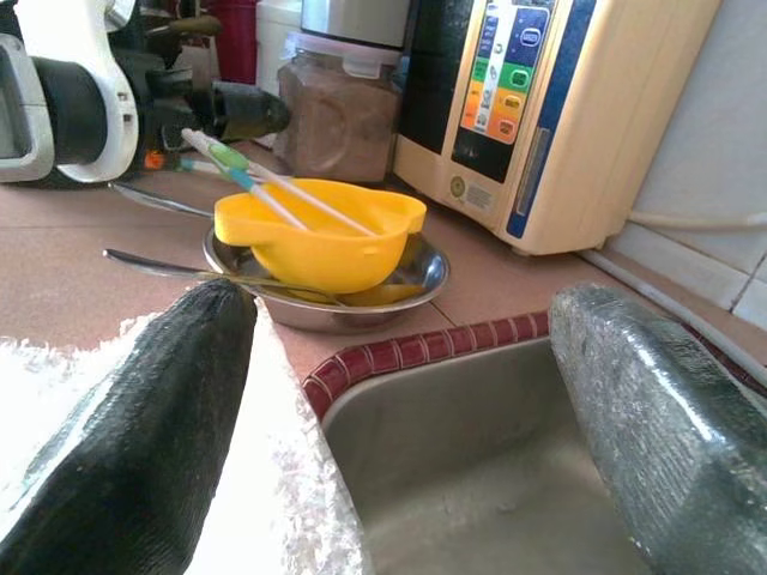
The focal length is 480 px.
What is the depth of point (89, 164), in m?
0.235
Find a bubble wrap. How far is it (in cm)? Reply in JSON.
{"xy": [677, 440], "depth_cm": 6.1}
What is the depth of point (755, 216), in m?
0.393
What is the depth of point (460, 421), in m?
0.348
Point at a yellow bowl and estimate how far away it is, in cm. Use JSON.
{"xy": [331, 258], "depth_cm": 28.1}
